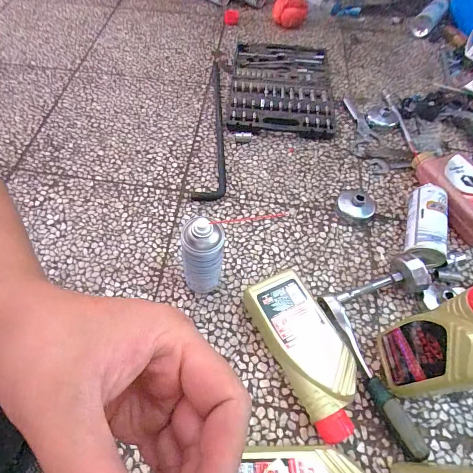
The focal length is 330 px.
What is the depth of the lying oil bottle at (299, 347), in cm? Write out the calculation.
Edge pixels: (263, 280), (353, 433)
Real span ≈ 27.9 cm
Apparent span = √((353 - 263)² + (433 - 280)²) = 178 px
Distance from the camera = focal length · real span / apparent span = 330 · 27.9 / 178 = 51.7 cm
